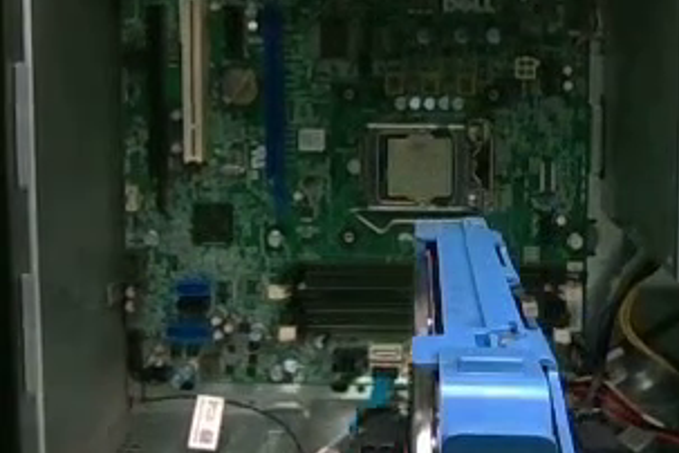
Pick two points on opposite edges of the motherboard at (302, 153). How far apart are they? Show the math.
Real span ~ 24.4 cm
Edge pixels: (125, 156), (589, 149)
Apparent span = sqrt((589 - 125)**2 + (156 - 149)**2) = 464 px
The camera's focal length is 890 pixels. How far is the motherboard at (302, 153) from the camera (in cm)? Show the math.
Distance = focal length * real span / apparent span = 890 * 24.4 / 464 = 46.8 cm
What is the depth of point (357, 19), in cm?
45.9
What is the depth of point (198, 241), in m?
0.47
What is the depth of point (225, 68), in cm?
46.1
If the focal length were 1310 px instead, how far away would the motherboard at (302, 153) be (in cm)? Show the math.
Distance = focal length * real span / apparent span = 1310 * 24.4 / 464 = 68.9 cm
